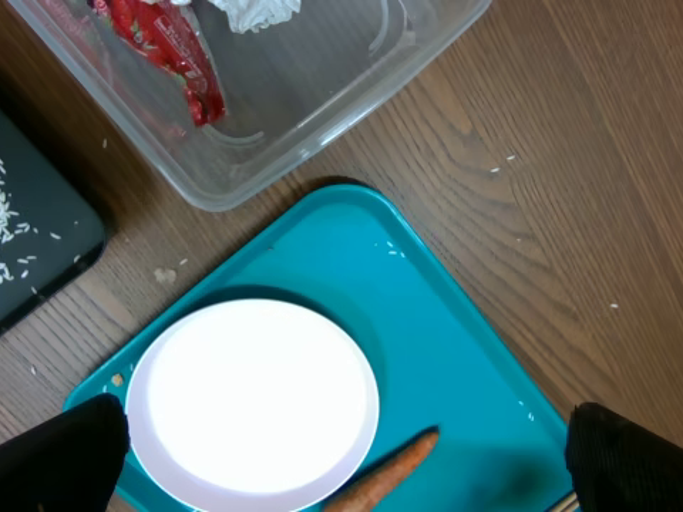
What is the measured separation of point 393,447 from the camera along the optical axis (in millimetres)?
392

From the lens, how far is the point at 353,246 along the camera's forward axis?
345mm

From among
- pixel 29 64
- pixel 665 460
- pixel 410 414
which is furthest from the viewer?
pixel 410 414

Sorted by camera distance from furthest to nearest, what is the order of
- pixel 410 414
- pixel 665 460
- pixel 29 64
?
pixel 410 414, pixel 29 64, pixel 665 460

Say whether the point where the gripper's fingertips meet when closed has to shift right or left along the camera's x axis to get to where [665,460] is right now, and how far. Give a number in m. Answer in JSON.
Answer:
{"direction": "right", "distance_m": 0.048}

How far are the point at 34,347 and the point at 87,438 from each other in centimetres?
31.3

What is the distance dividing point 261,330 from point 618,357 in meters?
0.31

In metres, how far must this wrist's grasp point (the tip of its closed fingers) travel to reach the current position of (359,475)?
0.34

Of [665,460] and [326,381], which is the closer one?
[665,460]

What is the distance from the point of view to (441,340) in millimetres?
373

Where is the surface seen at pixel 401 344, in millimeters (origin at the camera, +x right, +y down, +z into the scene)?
(49, 71, 369)

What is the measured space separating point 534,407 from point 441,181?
0.712ft

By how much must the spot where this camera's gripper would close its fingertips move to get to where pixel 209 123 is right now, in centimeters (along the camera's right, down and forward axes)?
(-8.2, -11.7, 19.4)

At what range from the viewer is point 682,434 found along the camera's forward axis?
0.43 m

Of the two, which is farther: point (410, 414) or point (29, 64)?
point (410, 414)

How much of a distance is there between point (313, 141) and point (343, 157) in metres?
0.10

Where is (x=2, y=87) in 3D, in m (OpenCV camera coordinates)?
(-0.215, -0.107, 0.294)

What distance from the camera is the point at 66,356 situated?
342mm

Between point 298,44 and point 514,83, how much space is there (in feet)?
0.52

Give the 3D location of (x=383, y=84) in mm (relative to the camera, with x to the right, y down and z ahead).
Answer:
(21, -84, 225)

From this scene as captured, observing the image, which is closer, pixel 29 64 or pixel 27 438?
pixel 27 438

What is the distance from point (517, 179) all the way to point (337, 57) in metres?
0.16

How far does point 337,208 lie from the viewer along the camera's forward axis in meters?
0.34

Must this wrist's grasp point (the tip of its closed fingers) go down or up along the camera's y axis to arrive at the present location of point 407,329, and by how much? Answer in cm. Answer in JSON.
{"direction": "down", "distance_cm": 2.4}

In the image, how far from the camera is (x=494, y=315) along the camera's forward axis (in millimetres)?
376

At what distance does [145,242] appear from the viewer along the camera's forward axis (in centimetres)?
32.8

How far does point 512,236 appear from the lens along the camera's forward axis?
0.36 meters
